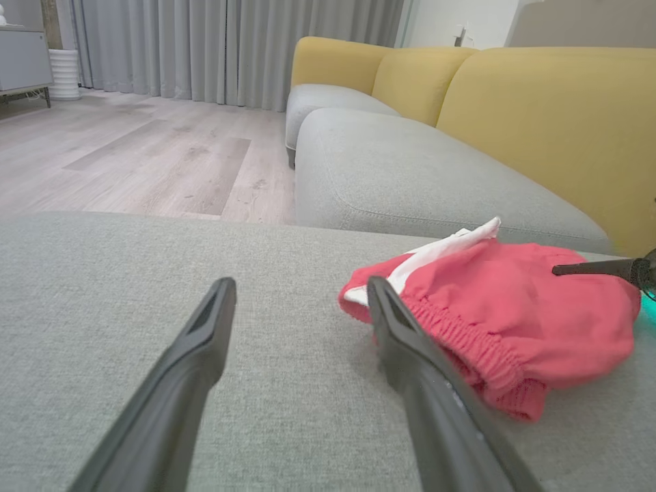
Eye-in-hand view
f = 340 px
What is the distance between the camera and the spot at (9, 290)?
about 0.207 meters
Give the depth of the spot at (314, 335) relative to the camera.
about 0.213 meters
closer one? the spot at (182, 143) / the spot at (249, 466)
the spot at (249, 466)
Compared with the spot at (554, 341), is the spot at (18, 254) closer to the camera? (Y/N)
N
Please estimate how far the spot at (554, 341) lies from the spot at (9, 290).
about 0.352 meters
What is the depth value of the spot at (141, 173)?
about 1.378 meters
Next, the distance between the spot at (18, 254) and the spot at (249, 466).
about 0.260 meters
